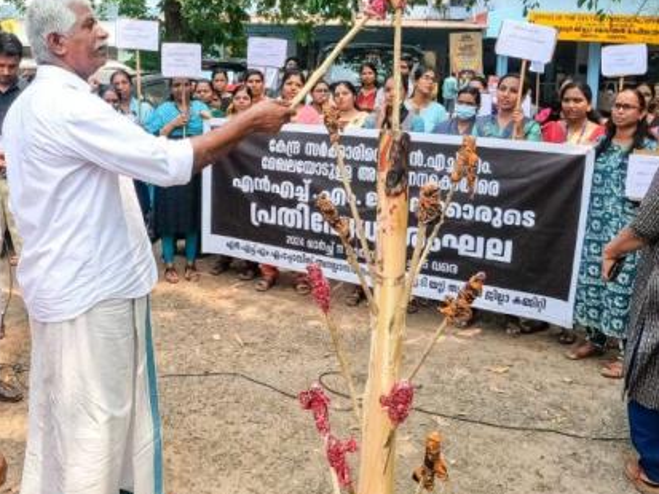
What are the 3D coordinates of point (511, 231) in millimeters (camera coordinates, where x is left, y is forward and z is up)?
(-1198, 5745, 92)

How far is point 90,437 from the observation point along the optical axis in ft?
9.38

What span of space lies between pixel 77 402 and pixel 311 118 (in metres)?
4.61

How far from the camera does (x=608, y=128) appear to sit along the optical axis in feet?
18.3

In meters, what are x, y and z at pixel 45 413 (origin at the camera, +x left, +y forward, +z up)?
(1.05, 3.02, -0.61)

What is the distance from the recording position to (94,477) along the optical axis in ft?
9.43

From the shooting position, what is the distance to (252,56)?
28.0ft

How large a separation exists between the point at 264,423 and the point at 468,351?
1.70 metres

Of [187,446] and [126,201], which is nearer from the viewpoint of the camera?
[126,201]

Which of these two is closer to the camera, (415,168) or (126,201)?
(126,201)

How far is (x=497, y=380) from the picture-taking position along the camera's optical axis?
196 inches

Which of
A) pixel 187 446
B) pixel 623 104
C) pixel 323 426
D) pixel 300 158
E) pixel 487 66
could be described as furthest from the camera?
pixel 487 66

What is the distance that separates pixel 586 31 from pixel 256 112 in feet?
80.6

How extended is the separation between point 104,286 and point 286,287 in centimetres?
408

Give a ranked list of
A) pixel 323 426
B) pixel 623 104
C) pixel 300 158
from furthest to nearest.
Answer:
pixel 300 158 > pixel 623 104 > pixel 323 426

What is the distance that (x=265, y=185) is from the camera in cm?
678

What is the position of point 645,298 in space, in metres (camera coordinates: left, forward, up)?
(-1.33, 3.70, -0.23)

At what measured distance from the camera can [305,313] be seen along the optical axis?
620cm

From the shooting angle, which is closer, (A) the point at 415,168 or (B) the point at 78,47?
(B) the point at 78,47

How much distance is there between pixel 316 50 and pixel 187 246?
2153 centimetres

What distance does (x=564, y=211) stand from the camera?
5.55m

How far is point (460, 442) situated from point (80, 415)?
6.64 feet

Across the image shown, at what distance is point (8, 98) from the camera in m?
6.18
